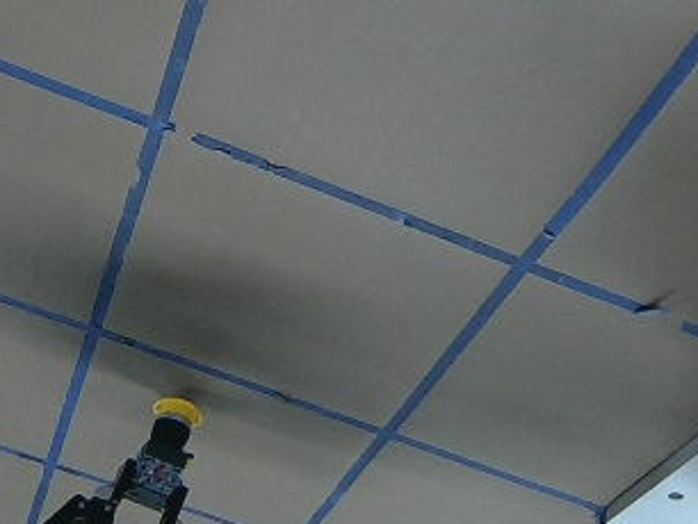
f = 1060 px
please estimate depth for the spot at (646, 276)
[centimeters]
64.9 centimetres
Depth difference? the spot at (603, 365) vs. the spot at (532, 181). [centimeters]
12.3 centimetres
Tell me if the spot at (19, 103) is nearer to the camera than 50 centimetres. (yes/no)
No
Say whether the spot at (660, 285) sits closer to the lens than the spot at (169, 33) does. (yes/no)
No
